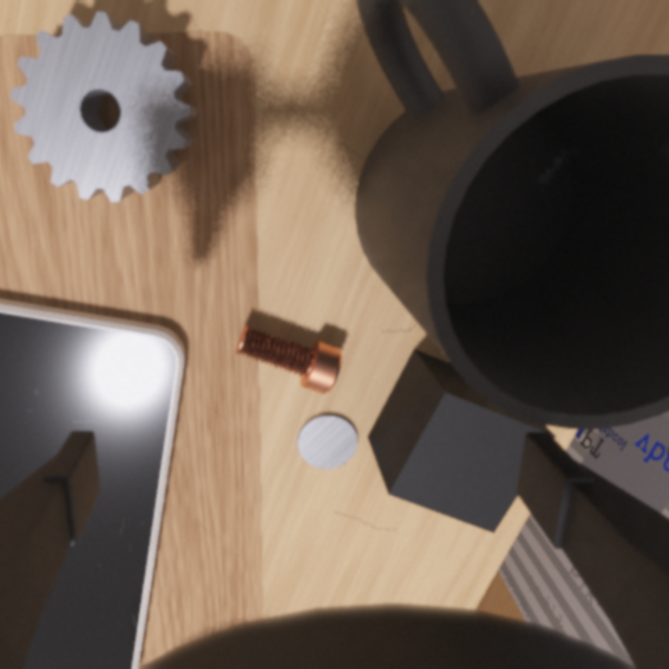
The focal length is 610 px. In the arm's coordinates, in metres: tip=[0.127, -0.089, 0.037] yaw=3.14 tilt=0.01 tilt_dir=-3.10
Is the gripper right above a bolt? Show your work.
Bolt: at (296, 358)
Spot straight below the gripper: (289, 350)
Error right in the picture ≈ 0.002 m
Error up in the picture ≈ -0.002 m
Picture right, in the arm's axes = (cos(yaw), sin(yaw)) = (cos(3.14), sin(3.14)) = (-1.000, 0.002)
Picture up, in the arm's axes = (-sin(yaw), cos(yaw)) = (-0.002, -1.000)
Move = error right * picture right + error up * picture up = 0.002 * (-1.000, 0.002) + (-0.002) * (-0.002, -1.000) = (-0.002, 0.002) m
Goal = tip + move = (0.127, -0.089) + (-0.002, 0.002) = (0.125, -0.087) m
Length of the move = sqrt((-0.002)^2 + 0.002^2) = 0.003 m
Lined up (within 0.02 m)? 0.003 < 0.02, so yes
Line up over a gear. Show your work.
Gear: at (78, 96)
Spot straight below the gripper: (289, 350)
Error right in the picture ≈ -0.055 m
Error up in the picture ≈ 0.073 m
Picture right, in the arm's axes = (cos(yaw), sin(yaw)) = (cos(3.14), sin(3.14)) = (-1.000, 0.002)
Picture up, in the arm's axes = (-sin(yaw), cos(yaw)) = (-0.002, -1.000)
Move = error right * picture right + error up * picture up = -0.055 * (-1.000, 0.002) + 0.073 * (-0.002, -1.000) = (0.055, -0.073) m
Goal = tip + move = (0.127, -0.089) + (0.055, -0.073) = (0.182, -0.162) m
Length of the move = sqrt(0.055^2 + (-0.073)^2) = 0.091 m
Already lined up (within 0.02 m)? 0.091 >= 0.02, so no
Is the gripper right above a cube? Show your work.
Cube: at (449, 445)
Spot straight below the gripper: (289, 350)
Error right in the picture ≈ 0.044 m
Error up in the picture ≈ -0.020 m
Picture right, in the arm's axes = (cos(yaw), sin(yaw)) = (cos(3.14), sin(3.14)) = (-1.000, 0.002)
Picture up, in the arm's axes = (-sin(yaw), cos(yaw)) = (-0.002, -1.000)
Move = error right * picture right + error up * picture up = 0.044 * (-1.000, 0.002) + (-0.020) * (-0.002, -1.000) = (-0.044, 0.020) m
Goal = tip + move = (0.127, -0.089) + (-0.044, 0.020) = (0.083, -0.069) m
Length of the move = sqrt((-0.044)^2 + 0.020^2) = 0.048 m
Lined up (within 0.02 m)? 0.048 >= 0.02, so no
